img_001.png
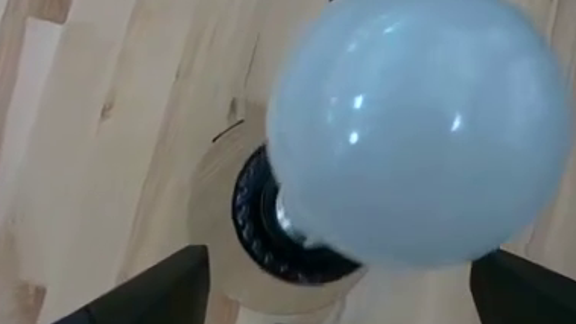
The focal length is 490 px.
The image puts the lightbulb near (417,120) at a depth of 8.0 cm.
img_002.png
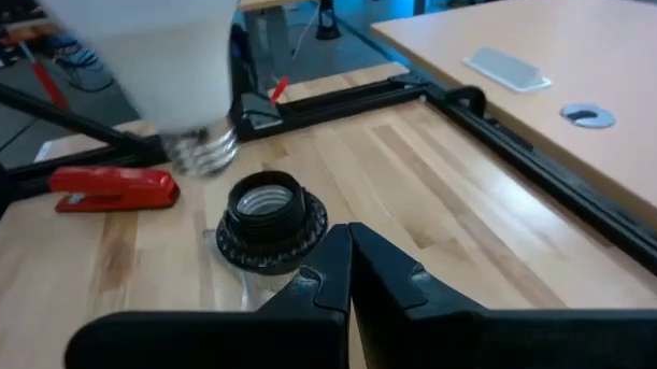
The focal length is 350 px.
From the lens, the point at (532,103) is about 61.6 cm away.
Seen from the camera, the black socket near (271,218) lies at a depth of 15.2 cm.
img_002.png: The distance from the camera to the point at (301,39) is 320.9 cm.
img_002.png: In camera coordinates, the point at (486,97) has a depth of 64.8 cm.
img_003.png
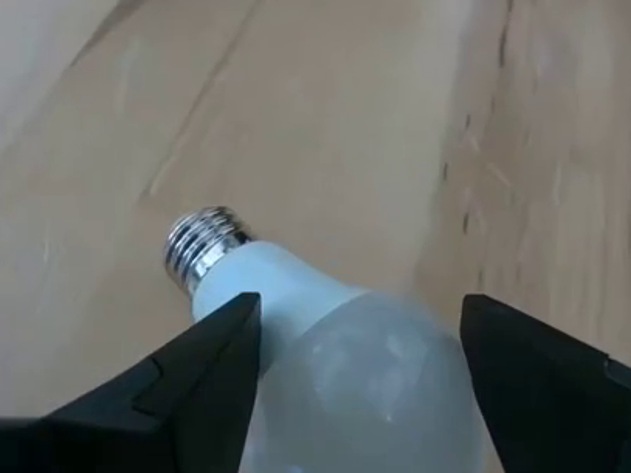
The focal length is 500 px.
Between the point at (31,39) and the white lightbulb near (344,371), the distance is 15.5 cm.
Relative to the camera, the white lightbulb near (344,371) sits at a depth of 10.3 cm.
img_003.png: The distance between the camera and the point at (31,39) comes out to 16.9 cm.
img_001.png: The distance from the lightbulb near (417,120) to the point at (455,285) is 32.8 cm.
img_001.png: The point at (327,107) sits 8.4 cm from the camera.
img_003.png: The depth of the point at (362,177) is 16.8 cm.
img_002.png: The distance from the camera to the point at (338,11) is 358.2 cm.
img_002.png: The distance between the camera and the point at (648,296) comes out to 34.0 cm.
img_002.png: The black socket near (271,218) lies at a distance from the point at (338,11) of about 387.8 cm.
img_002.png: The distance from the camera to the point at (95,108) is 229.3 cm.
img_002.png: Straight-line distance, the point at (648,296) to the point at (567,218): 10.7 cm.
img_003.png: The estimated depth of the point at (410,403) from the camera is 10.3 cm.
